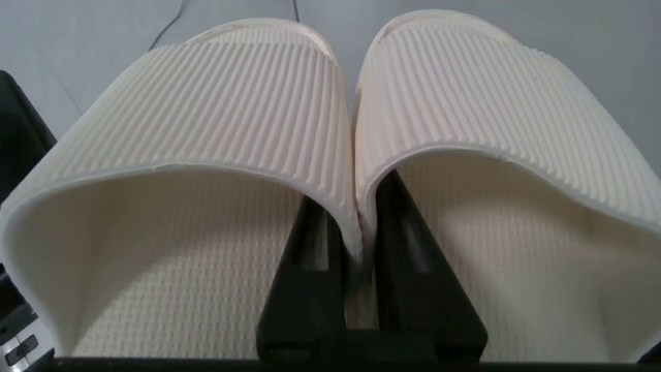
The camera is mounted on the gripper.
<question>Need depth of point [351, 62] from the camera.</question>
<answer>The depth is 48 centimeters.</answer>
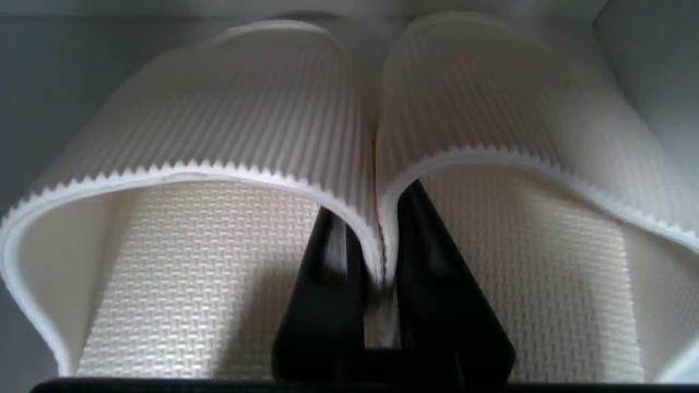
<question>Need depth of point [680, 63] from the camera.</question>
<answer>The depth is 15 centimeters.</answer>
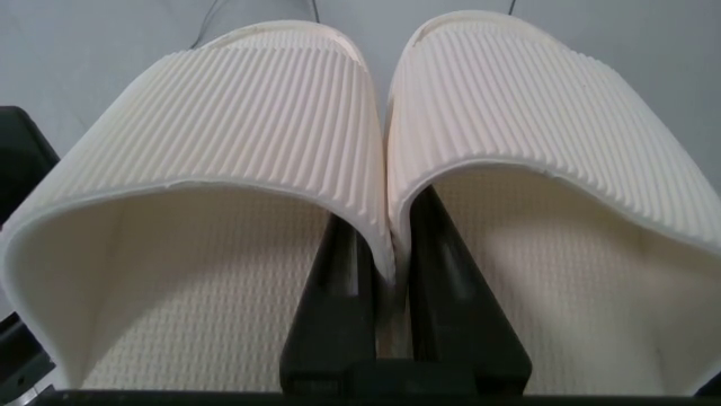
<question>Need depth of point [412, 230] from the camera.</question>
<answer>The depth is 10 centimeters.</answer>
